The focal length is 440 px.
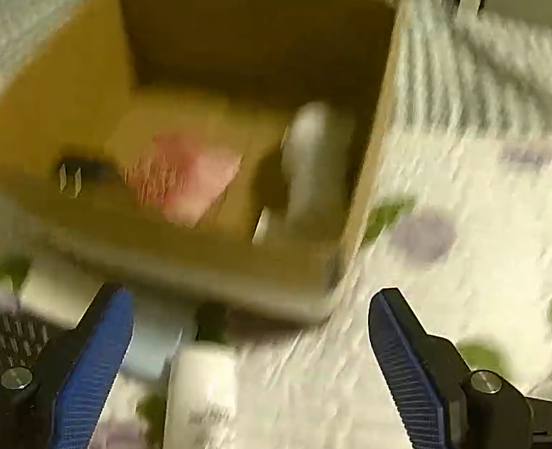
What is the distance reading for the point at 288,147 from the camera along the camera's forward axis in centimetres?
26.6

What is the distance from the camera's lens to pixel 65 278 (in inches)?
10.09

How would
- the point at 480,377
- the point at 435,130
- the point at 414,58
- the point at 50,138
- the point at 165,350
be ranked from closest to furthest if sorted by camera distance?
the point at 480,377 < the point at 165,350 < the point at 50,138 < the point at 435,130 < the point at 414,58

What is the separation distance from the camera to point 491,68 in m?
0.36

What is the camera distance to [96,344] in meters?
0.09

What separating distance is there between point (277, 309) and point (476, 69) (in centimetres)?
30.3

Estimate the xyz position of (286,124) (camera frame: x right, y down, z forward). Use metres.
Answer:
(0.008, -0.075, 0.328)

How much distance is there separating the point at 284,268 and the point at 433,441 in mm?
108

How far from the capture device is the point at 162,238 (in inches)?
7.43

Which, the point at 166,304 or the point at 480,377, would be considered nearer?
the point at 480,377

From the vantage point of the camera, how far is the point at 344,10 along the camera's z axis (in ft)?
0.85

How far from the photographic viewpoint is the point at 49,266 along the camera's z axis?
25.8 centimetres

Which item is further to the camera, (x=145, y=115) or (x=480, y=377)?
(x=145, y=115)

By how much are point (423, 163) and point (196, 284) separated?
18.7 cm

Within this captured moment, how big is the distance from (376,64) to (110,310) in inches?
10.01

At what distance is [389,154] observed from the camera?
0.32 metres

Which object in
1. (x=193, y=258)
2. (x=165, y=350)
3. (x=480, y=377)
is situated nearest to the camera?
(x=480, y=377)

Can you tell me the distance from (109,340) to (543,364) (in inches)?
9.27

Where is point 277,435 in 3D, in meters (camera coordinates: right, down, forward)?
(0.002, 0.110, 0.210)

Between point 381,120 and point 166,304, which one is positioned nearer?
point 381,120

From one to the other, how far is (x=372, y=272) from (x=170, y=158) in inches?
6.32

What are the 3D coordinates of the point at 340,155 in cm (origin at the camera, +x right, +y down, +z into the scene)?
(3.9, -4.1, 26.0)

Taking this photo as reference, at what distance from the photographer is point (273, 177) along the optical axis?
0.30 metres
